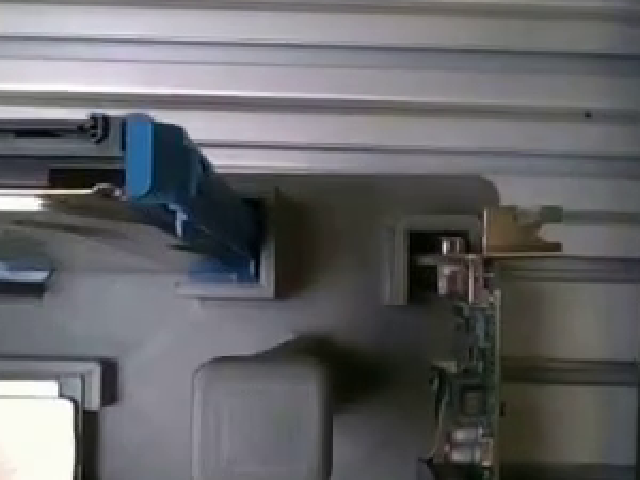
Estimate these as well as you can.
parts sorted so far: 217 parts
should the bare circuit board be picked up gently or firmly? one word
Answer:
Gently
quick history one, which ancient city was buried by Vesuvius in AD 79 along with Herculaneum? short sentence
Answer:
Pompeii was buried along with Herculaneum.
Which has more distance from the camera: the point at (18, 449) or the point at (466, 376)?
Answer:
point at (18, 449)
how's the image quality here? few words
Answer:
Soft and blurry, bright spot lower left
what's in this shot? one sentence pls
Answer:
A grey molded fixture on a ridged metal surface holds a blue-ended part and an upright circuit board with a metal bracket, with a bright white item at the lower left.
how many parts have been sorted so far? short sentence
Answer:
217 parts have been sorted so far.
